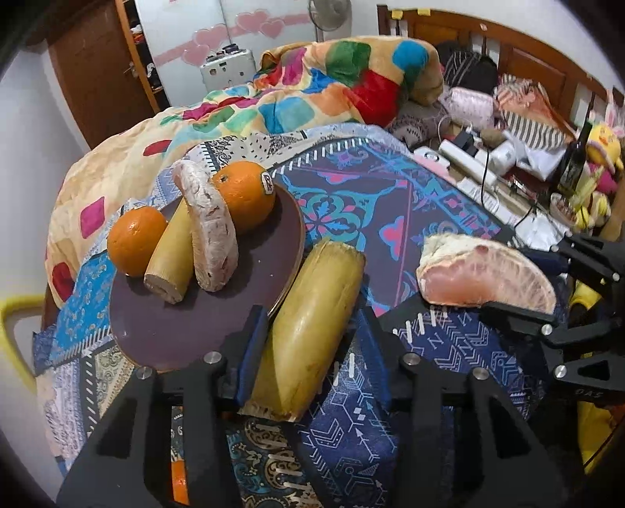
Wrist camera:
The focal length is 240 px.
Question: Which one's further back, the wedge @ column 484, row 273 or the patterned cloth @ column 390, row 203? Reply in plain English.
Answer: Of the wedge @ column 484, row 273 and the patterned cloth @ column 390, row 203, the camera is farther from the patterned cloth.

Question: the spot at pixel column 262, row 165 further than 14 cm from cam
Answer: Yes

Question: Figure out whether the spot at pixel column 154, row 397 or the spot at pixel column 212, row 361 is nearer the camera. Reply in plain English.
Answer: Between the spot at pixel column 212, row 361 and the spot at pixel column 154, row 397, the one that comes first in depth is the spot at pixel column 154, row 397.

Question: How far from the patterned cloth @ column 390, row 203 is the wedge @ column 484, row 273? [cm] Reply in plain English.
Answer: A string stretched from the wedge @ column 484, row 273 to the patterned cloth @ column 390, row 203 would measure 10.2 cm.

